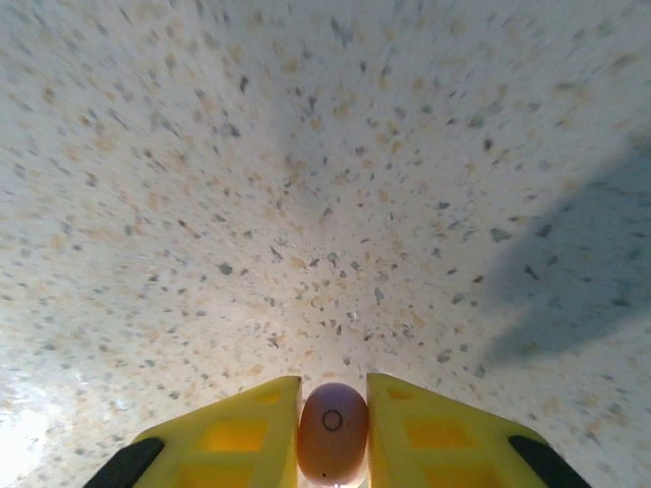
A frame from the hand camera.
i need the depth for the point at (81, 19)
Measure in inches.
4 inches
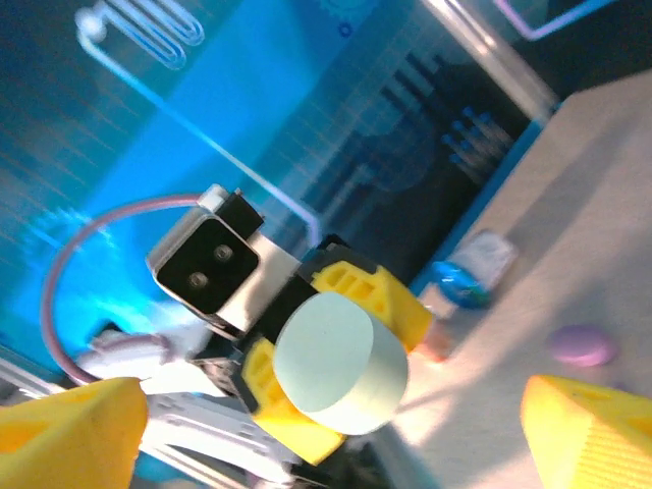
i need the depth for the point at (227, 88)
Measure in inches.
28 inches
